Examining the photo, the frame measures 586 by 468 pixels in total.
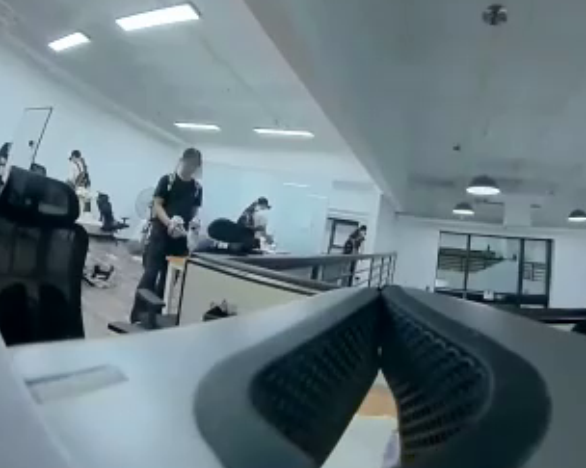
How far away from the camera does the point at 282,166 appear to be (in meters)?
6.200

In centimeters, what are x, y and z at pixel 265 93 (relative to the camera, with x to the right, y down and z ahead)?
(-59.6, -243.5, 488.8)

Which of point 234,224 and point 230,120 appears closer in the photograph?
point 234,224

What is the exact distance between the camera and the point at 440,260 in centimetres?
646.7

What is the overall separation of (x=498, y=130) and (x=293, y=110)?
3.768 meters

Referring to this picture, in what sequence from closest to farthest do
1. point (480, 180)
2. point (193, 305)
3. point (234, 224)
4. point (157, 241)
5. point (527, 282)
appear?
point (193, 305) < point (234, 224) < point (157, 241) < point (480, 180) < point (527, 282)

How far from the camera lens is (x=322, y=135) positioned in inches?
225.33

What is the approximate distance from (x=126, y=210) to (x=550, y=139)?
8.465 meters

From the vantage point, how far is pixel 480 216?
5.972 m

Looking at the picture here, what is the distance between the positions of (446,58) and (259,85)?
3.166 meters

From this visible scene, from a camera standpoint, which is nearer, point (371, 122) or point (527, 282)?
point (371, 122)

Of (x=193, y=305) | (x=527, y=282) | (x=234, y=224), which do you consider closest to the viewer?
(x=193, y=305)

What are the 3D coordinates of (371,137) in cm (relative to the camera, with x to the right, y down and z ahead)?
(81.8, -102.5, 295.0)

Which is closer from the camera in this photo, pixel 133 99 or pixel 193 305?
pixel 193 305

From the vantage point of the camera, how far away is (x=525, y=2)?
1.512 metres

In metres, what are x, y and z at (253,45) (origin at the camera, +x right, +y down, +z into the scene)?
(-0.681, -2.513, 3.553)

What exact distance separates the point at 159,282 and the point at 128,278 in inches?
82.84

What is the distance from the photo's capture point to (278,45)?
4.740ft

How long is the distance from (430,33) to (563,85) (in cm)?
199.2

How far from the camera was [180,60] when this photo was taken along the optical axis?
4465 mm

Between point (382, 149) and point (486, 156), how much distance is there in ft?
9.050

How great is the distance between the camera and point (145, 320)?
1874mm

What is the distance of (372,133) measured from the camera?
116.38 inches
